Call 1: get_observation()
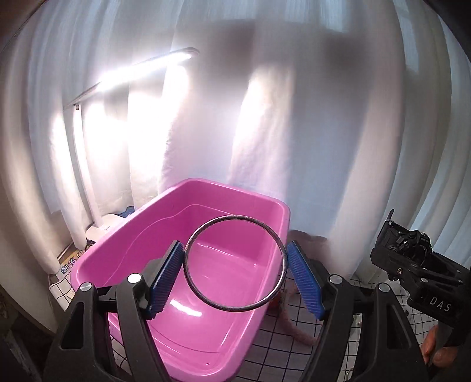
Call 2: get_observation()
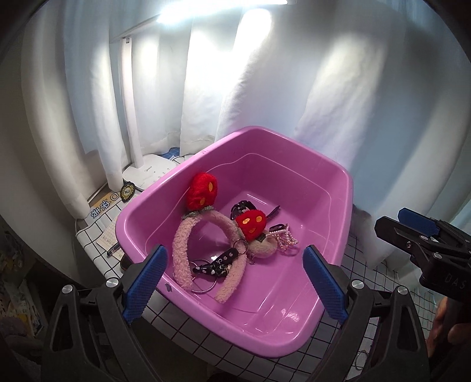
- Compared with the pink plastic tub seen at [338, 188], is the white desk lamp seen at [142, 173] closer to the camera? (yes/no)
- no
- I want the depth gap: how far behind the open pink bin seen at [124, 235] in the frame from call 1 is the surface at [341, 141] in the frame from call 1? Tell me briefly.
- Just about 48 mm.
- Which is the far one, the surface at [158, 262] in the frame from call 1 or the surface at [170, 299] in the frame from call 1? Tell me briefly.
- Farther: the surface at [170, 299] in the frame from call 1
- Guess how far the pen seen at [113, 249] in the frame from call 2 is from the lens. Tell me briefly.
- I'd say 320 mm.
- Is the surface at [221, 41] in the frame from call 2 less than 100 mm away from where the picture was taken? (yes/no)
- no
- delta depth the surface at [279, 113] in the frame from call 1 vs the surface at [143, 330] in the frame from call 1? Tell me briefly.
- 239 mm, approximately.
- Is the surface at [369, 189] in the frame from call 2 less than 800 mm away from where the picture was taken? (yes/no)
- yes
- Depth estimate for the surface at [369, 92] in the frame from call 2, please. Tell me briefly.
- 199 mm or so.
